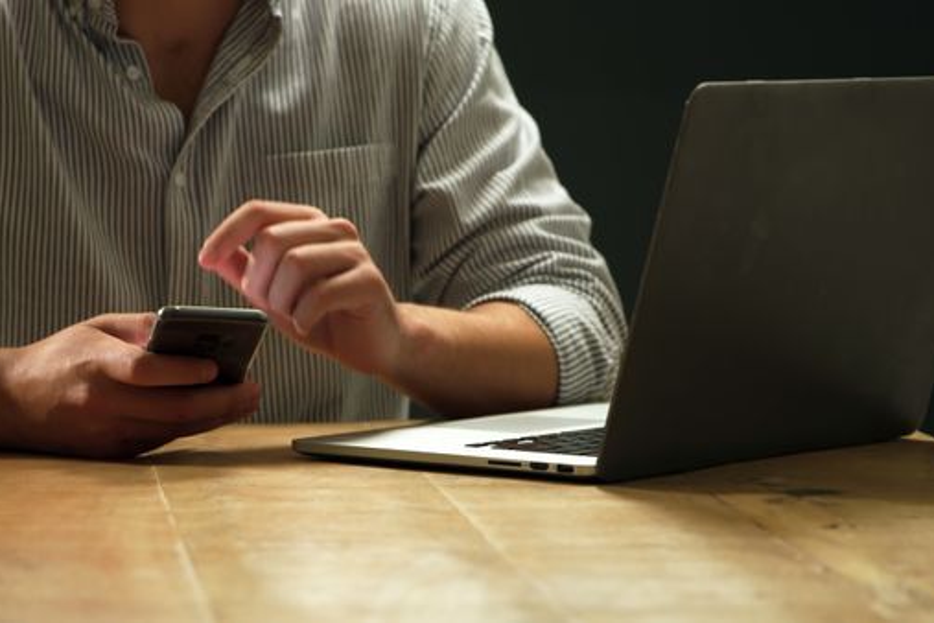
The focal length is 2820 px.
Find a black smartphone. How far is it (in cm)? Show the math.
Position in the image: (210, 336)
Edges: (153, 327), (258, 345)
Span in pixels = sqrt((258 - 153)^2 + (345 - 327)^2) = 107 px
True span: about 7.0 cm
Distance from the camera = focal length * true span / span in pixels = 2820 * 7.0 / 107 = 184.5 cm
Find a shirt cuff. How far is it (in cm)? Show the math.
Position in the image: (572, 338)
Edges: (525, 286), (612, 387)
Span in pixels = sqrt((612 - 525)^2 + (387 - 286)^2) = 133 px
True span: about 10.6 cm
Distance from the camera = focal length * true span / span in pixels = 2820 * 10.6 / 133 = 224.8 cm
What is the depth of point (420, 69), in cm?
242.0
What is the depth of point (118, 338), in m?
1.940
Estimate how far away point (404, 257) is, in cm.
244.6
